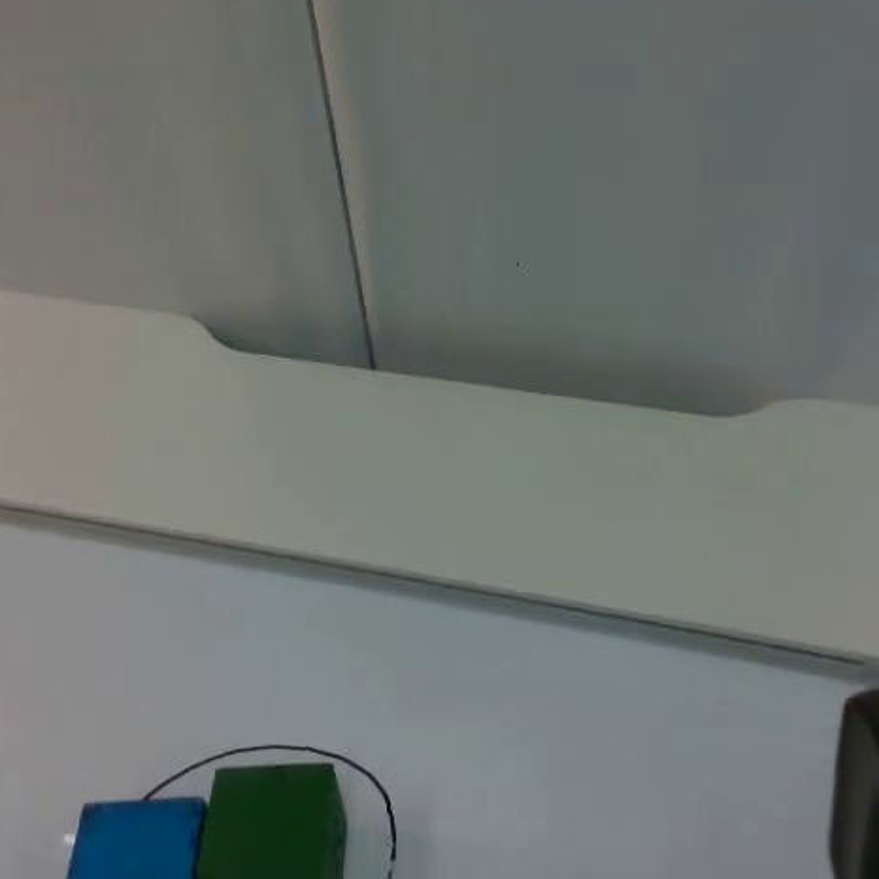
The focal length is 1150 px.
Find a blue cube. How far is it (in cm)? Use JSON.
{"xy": [129, 840], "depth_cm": 45.2}
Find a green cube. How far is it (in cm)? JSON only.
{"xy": [274, 817], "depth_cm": 46.0}
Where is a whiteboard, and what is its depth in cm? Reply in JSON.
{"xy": [65, 663], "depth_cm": 58.2}
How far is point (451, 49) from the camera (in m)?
0.60
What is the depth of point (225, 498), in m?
0.66
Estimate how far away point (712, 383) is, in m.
0.73
